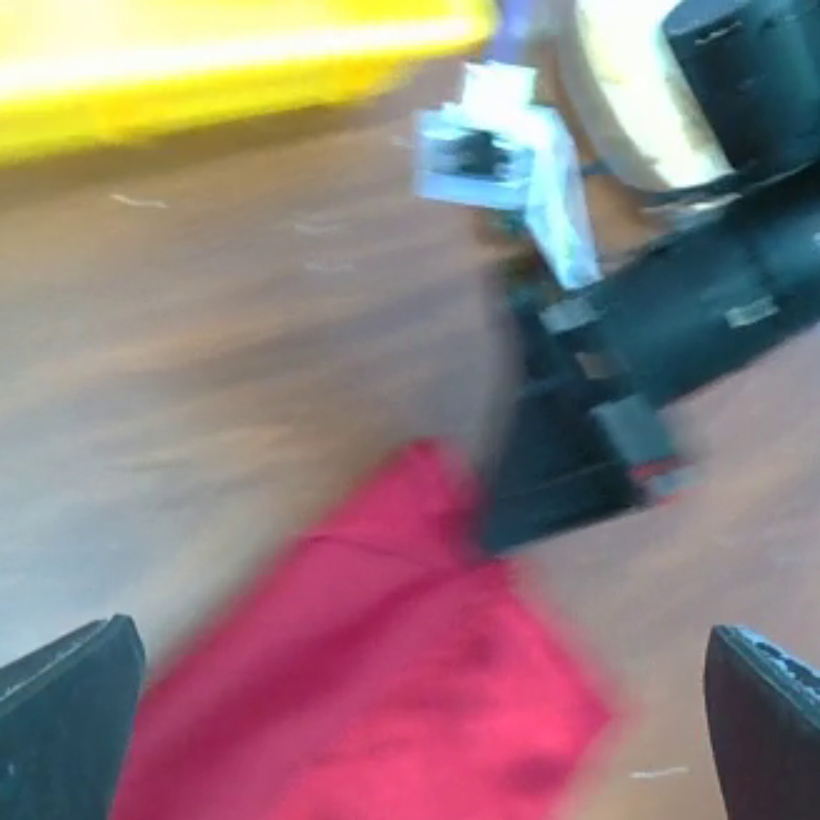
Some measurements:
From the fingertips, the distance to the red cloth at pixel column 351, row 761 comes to 22 cm.
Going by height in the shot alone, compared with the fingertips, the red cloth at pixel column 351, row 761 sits lower.
